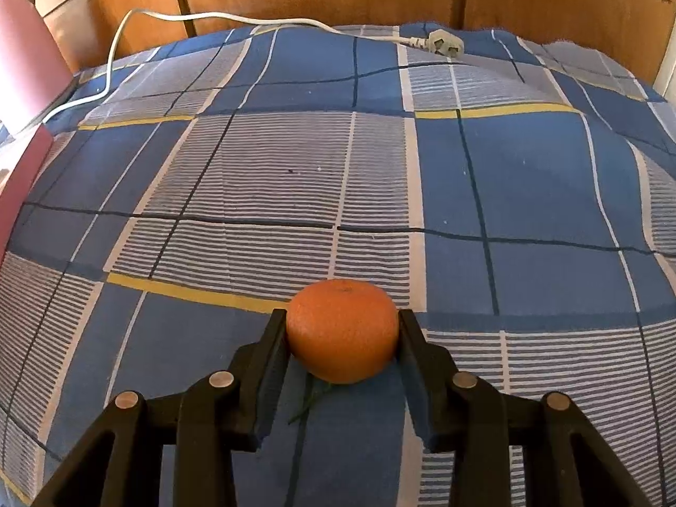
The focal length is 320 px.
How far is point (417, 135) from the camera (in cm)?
20.4
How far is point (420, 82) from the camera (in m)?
0.223
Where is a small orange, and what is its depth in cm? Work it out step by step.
Position in the image: (341, 323)
Opposite edges: (287, 331), (398, 331)
Apparent size = 398 - 287 = 111 px
Physical size: about 3.7 cm
Distance = focal length * physical size / apparent size = 320 * 3.7 / 111 = 10.7 cm
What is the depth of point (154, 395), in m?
0.109
